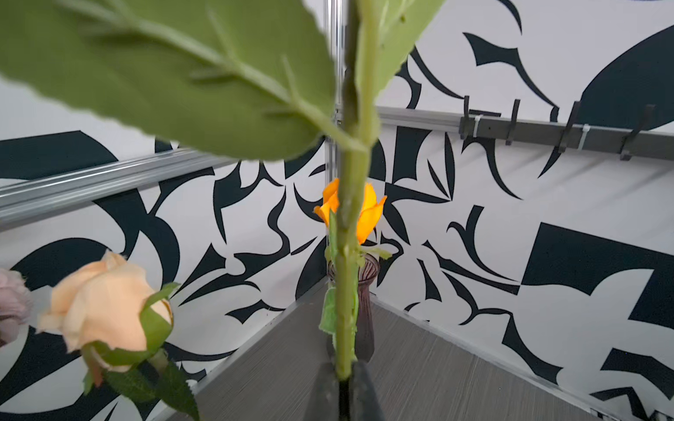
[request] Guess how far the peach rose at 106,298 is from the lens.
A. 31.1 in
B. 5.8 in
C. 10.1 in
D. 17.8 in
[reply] B
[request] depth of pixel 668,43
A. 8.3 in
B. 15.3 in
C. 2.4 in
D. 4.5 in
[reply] B
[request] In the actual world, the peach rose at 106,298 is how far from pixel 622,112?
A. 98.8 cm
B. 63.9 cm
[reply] B
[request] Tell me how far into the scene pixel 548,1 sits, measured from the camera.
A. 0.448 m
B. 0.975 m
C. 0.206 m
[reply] A
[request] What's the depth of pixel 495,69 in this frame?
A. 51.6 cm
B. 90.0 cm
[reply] A
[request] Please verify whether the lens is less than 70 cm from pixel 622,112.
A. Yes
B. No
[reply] A
